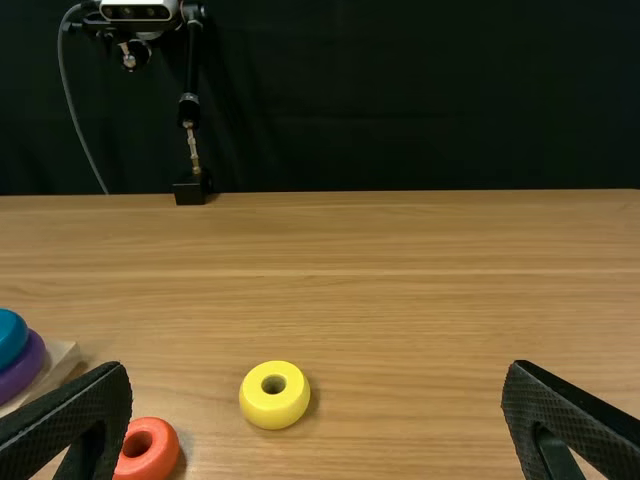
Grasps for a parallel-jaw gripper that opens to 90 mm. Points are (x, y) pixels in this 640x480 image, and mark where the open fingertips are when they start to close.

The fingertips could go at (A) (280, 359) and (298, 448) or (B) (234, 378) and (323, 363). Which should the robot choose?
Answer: A

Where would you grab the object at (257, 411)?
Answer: [[226, 410], [325, 393]]

